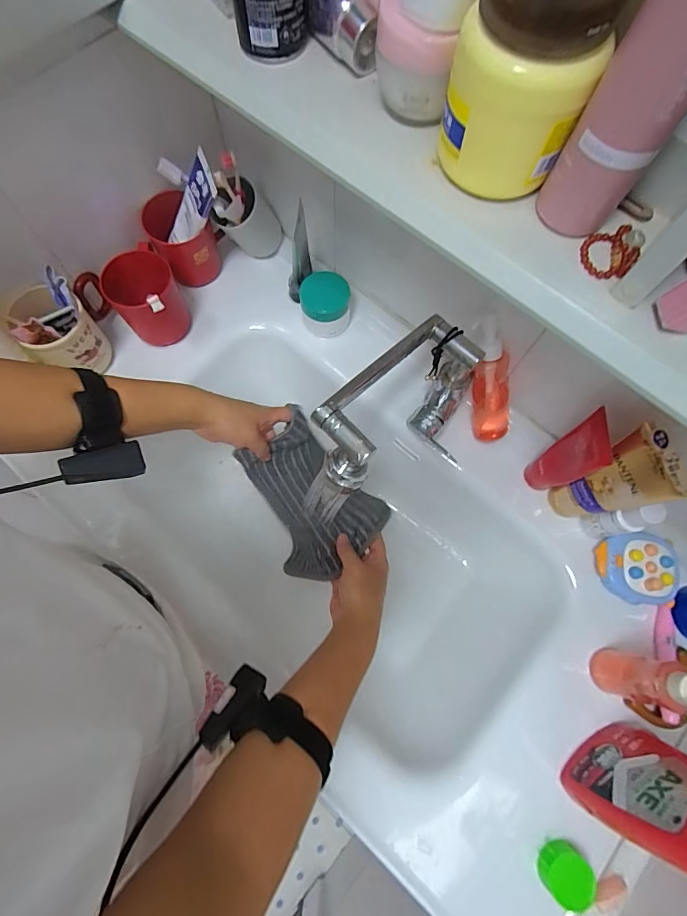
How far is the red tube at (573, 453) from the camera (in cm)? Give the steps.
Endpoints: (525, 482), (607, 418)
Actual size ≈ 11.9 cm
Apparent size = √((607 − 525)² + (482 − 418)²) = 104 px
Focal length ≈ 430 px
Depth = focal length × actual size ÷ apparent size = 430 × 11.9 ÷ 104 = 49.2 cm
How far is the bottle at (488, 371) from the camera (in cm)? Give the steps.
Endpoints: (490, 315), (489, 443)
Actual size ≈ 15.5 cm
Apparent size = √((490 − 489)² + (443 − 315)²) = 128 px
Depth = focal length × actual size ÷ apparent size = 430 × 15.5 ÷ 128 = 52.1 cm
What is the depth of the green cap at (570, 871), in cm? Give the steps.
Endpoints: (544, 843), (590, 908)
Actual size ≈ 7.7 cm
Apparent size = √((590 − 544)² + (908 − 843)²) = 80 px
Depth = focal length × actual size ÷ apparent size = 430 × 7.7 ÷ 80 = 41.4 cm
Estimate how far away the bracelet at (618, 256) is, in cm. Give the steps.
Endpoints: (578, 251), (641, 251)
Actual size ≈ 4.0 cm
Apparent size = 641 − 578 = 63 px
Depth = focal length × actual size ÷ apparent size = 430 × 4.0 ÷ 63 = 27.3 cm
